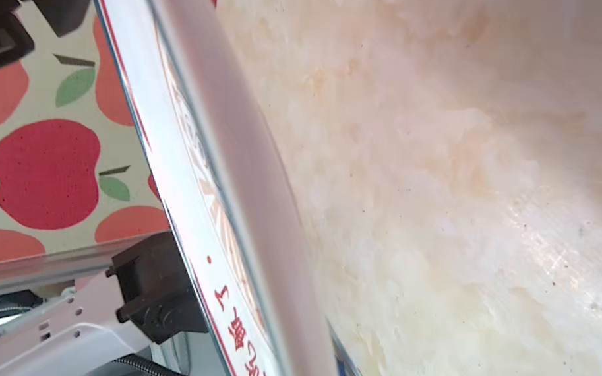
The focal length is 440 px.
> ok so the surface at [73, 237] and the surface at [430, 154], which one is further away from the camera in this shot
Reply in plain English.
The surface at [73, 237] lies farther out.
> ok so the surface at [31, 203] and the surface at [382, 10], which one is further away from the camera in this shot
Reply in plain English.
The surface at [31, 203] lies farther out.
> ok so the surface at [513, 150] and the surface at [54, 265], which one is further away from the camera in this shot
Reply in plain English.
The surface at [54, 265] lies farther out.
